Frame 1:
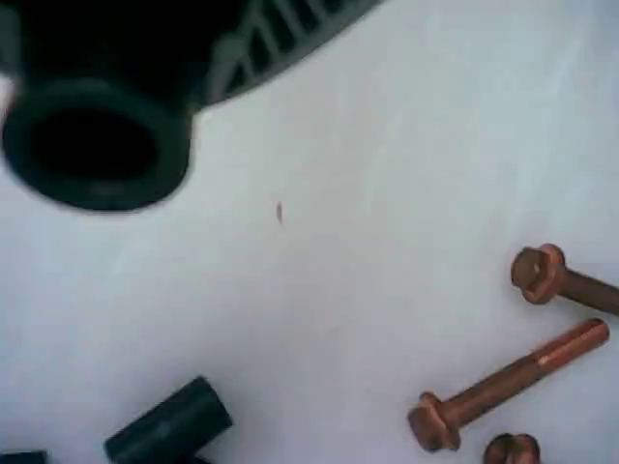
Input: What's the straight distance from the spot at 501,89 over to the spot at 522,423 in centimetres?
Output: around 21.7cm
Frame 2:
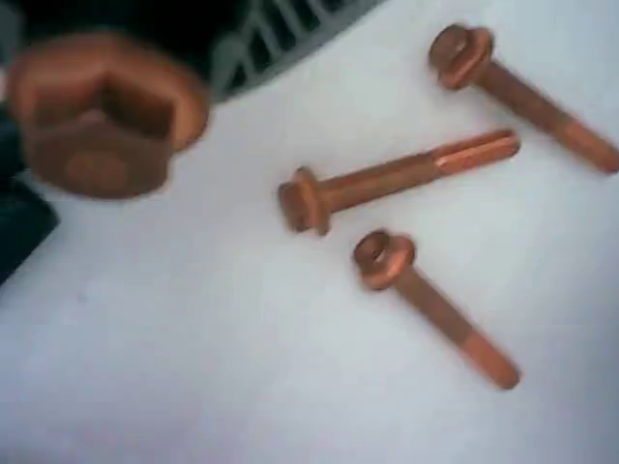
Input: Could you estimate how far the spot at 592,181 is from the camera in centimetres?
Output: around 25.6cm
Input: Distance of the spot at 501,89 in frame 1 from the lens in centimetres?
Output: around 30.2cm
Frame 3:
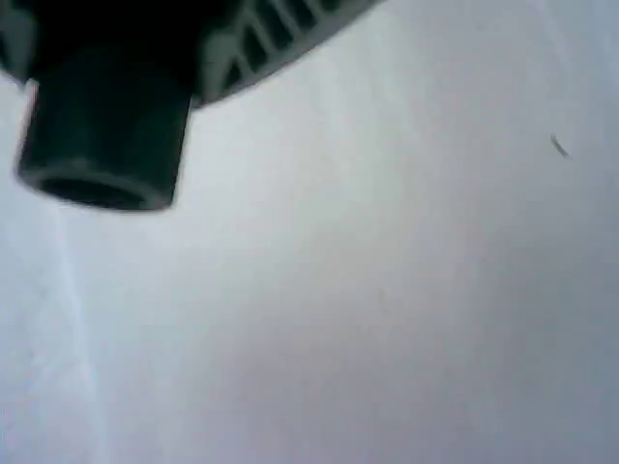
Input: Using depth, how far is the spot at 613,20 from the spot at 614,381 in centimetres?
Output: around 17.6cm
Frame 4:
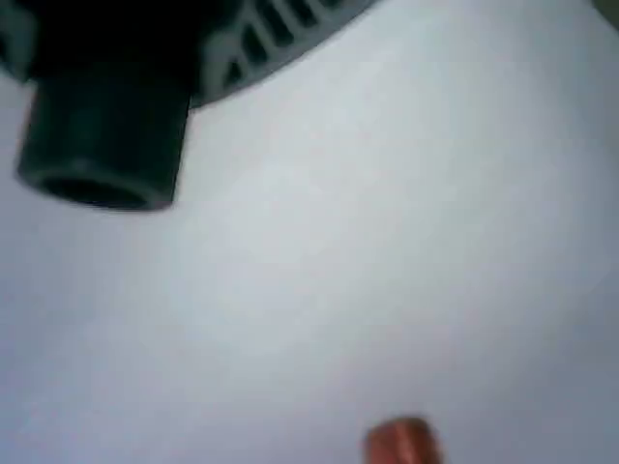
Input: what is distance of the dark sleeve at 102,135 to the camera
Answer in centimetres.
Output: around 6.5cm
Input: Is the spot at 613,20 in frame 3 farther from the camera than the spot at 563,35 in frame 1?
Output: nope
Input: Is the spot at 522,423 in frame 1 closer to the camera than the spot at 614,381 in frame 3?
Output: nope
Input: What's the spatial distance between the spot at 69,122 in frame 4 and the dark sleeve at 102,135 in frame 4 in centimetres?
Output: around 0.5cm
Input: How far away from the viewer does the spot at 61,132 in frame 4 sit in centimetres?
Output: around 6.6cm
